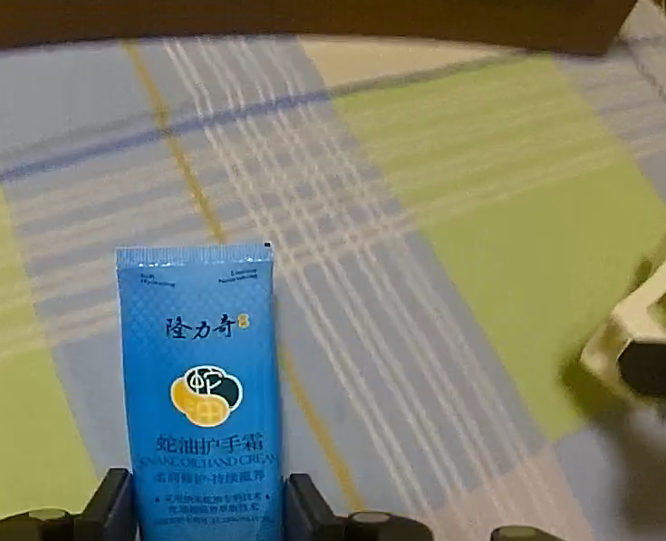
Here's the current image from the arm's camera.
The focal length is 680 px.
Query: Does the camera see the spot at <623, 159> at a greater distance than the spot at <462, 439>?
A: Yes B: No
Result: A: Yes
Query: What's the straight distance from the spot at <623, 159> over to the spot at <462, 439>?
A: 29.6 cm B: 19.1 cm
Result: B: 19.1 cm
Query: How far from the camera would you say the spot at <366, 42> is?
A: 32.3 cm B: 15.0 cm C: 69.6 cm
Result: A: 32.3 cm
Query: distance from camera to the spot at <55, 101>?
A: 41.5 cm B: 25.8 cm
Result: B: 25.8 cm
Query: what depth is the spot at <34, 185> at
A: 42.0 cm B: 7.5 cm C: 13.3 cm D: 23.6 cm
Result: D: 23.6 cm
